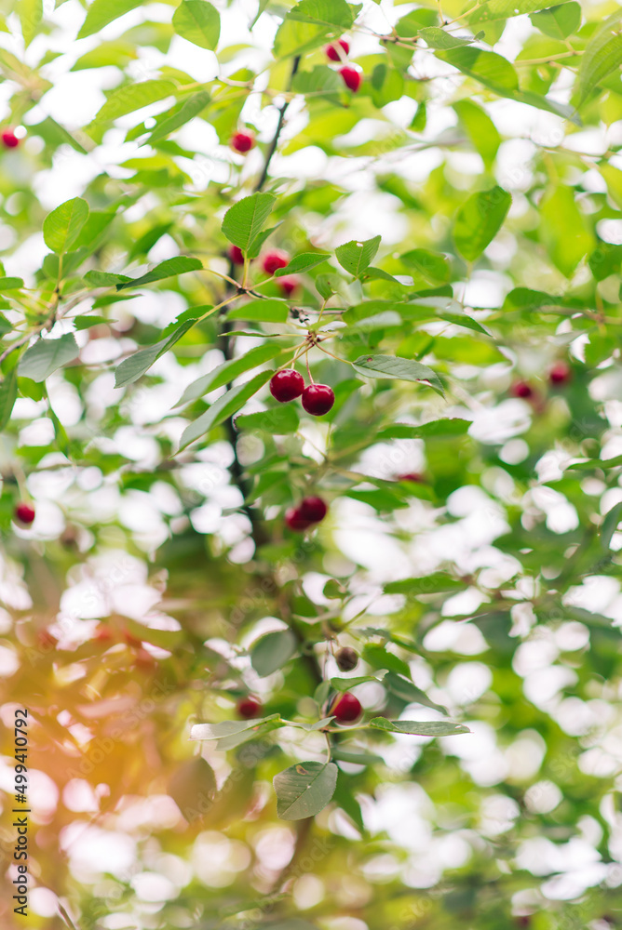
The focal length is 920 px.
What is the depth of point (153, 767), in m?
0.696
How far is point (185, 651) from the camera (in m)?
0.707
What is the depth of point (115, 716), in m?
0.673
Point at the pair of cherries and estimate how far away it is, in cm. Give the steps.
Location: (297, 389)
Opposite edges: (270, 378), (331, 405)
Size in pixels = √((331 − 270)² + (405 − 378)²) = 67 px
True size ≈ 3.6 cm
Depth = focal length × true size ÷ size in pixels = 920 × 3.6 ÷ 67 = 49.4 cm
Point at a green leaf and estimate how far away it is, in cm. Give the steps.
Location: (228, 372)
Opposite edges: (175, 405), (279, 346)
Size in pixels = √((279 − 175)² + (405 − 346)²) = 120 px
True size ≈ 5.6 cm
Depth = focal length × true size ÷ size in pixels = 920 × 5.6 ÷ 120 = 42.9 cm
